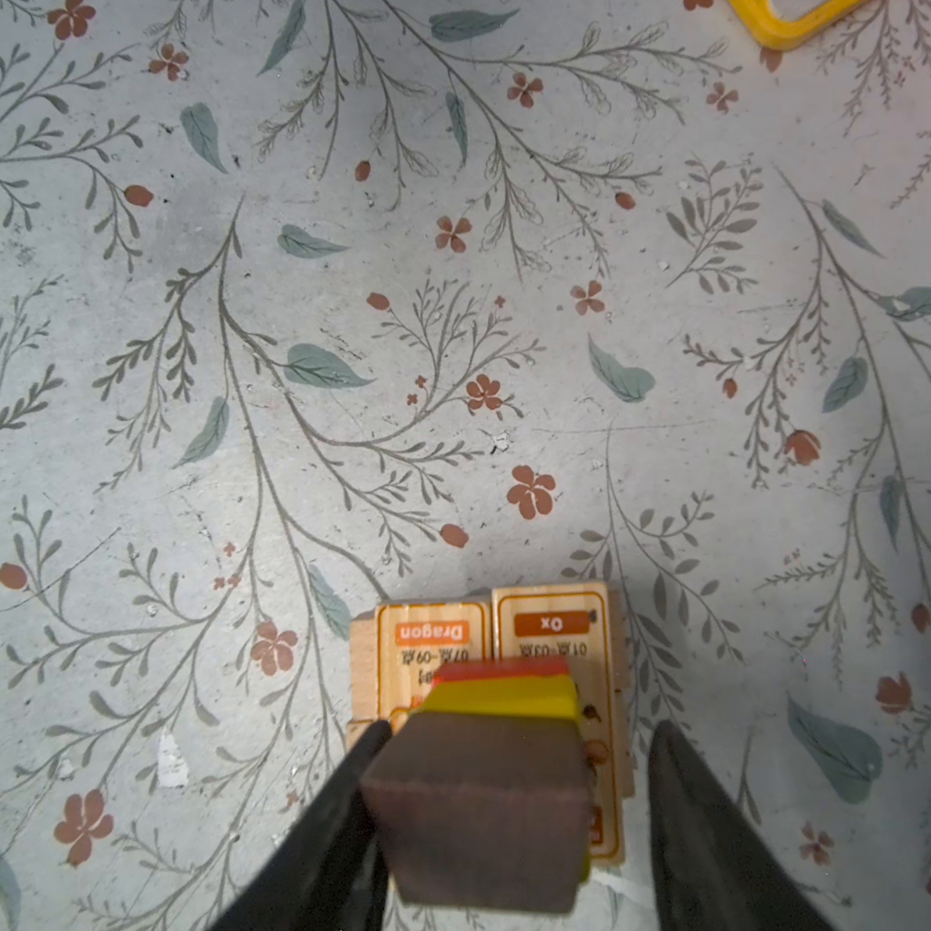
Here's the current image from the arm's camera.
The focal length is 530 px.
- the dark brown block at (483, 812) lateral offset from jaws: left 0.5 cm
